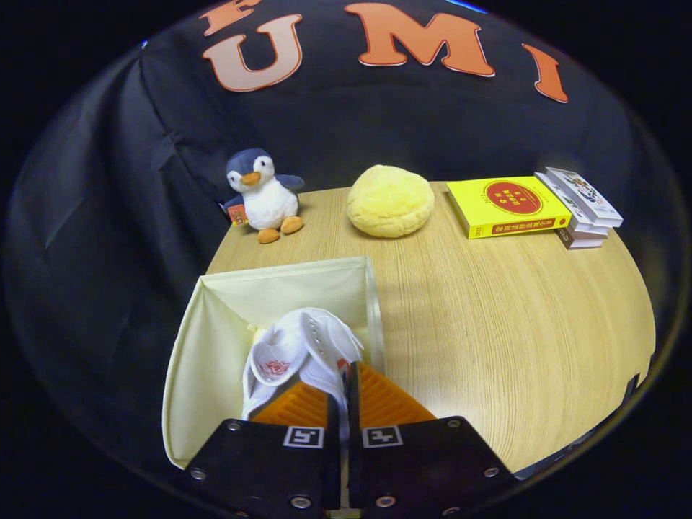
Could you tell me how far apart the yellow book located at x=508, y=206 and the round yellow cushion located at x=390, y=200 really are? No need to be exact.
27 centimeters
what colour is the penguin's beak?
orange
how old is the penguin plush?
can't tell from the photo
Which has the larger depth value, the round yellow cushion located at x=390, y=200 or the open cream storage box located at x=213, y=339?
The round yellow cushion
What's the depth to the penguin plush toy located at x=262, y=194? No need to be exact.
46 centimeters
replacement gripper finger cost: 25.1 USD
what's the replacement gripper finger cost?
It's 25.1 USD.
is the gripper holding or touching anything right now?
Yes, its fingers are at a white item with red markings, maybe a shoe or cap, in the bin.
